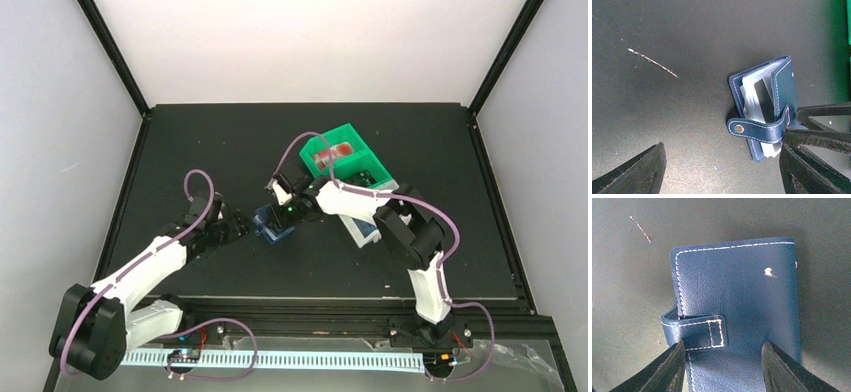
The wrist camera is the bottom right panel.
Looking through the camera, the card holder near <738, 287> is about 9.2 centimeters away.
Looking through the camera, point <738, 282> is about 9.2 centimeters away.
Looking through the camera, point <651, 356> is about 16.4 centimeters away.
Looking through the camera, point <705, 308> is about 9.4 centimeters away.
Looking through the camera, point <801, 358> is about 10.5 centimeters away.
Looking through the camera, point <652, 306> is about 15.8 centimeters away.
